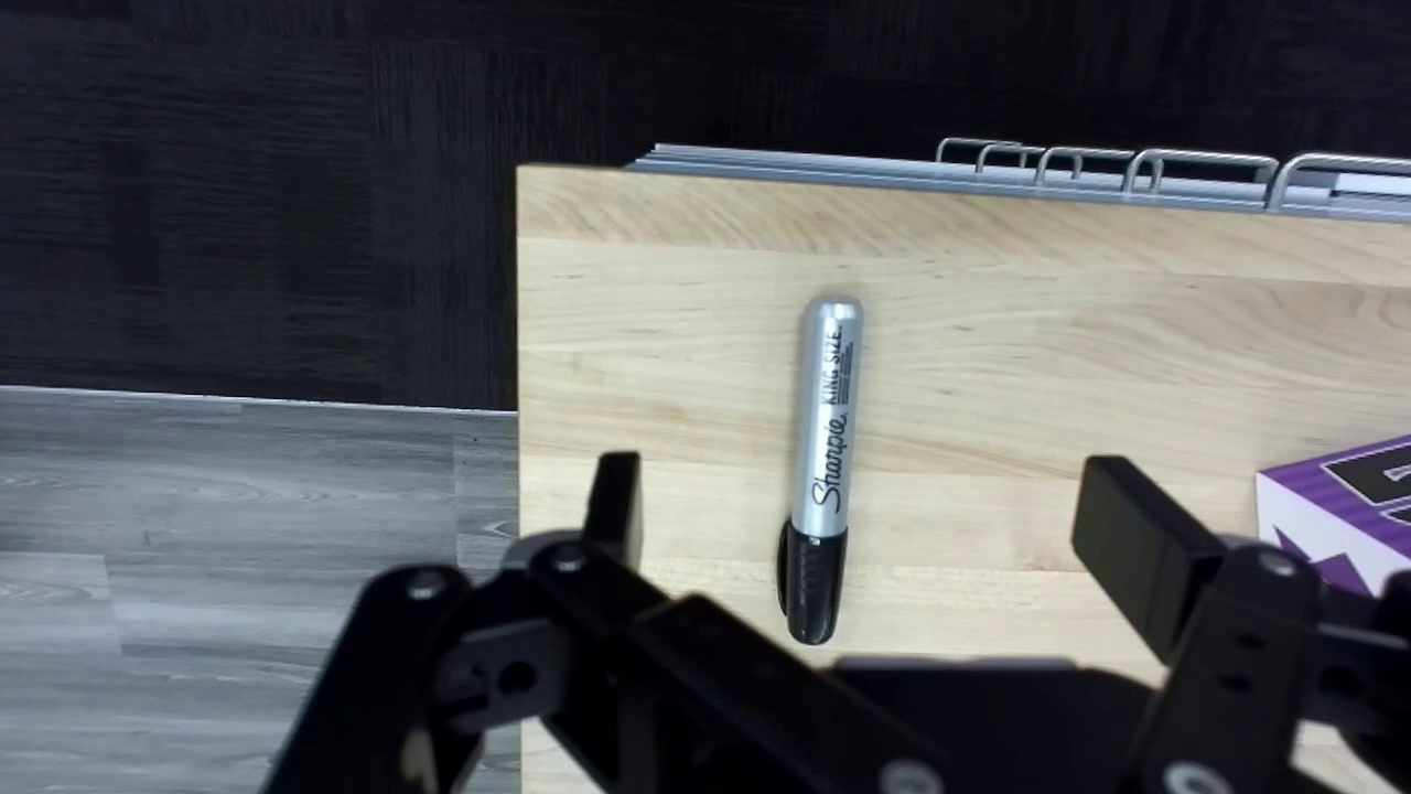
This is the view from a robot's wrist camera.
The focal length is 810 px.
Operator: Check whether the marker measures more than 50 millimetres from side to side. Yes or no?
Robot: No
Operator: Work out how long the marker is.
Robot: 137 millimetres
